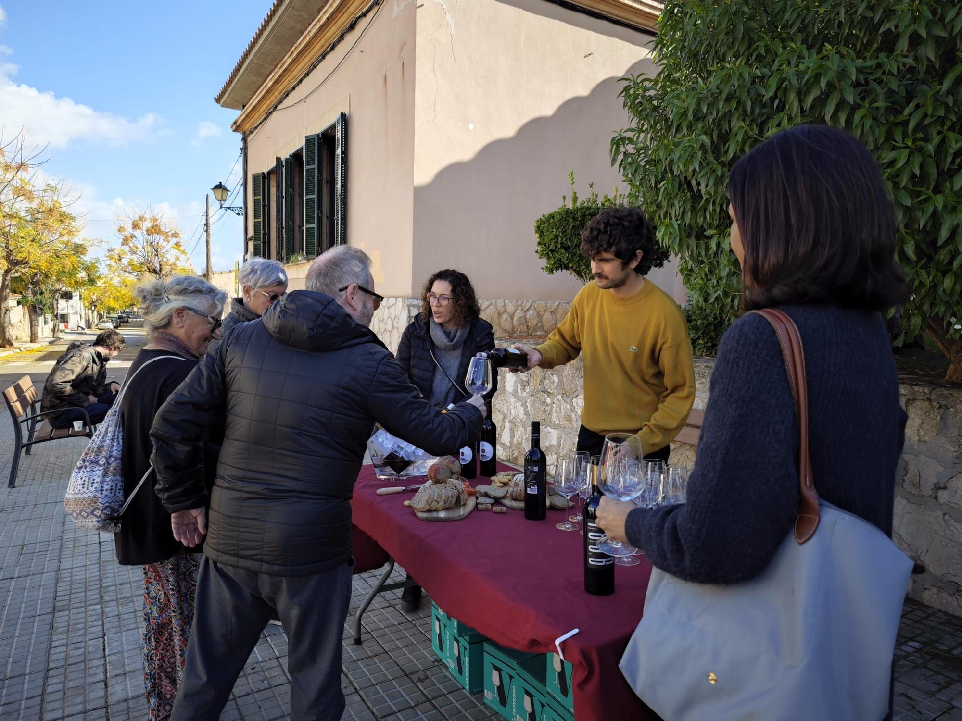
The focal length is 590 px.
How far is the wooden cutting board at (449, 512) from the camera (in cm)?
221.5
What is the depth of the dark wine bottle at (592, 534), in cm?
158.3
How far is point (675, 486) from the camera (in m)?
1.71
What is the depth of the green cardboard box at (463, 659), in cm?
234.6
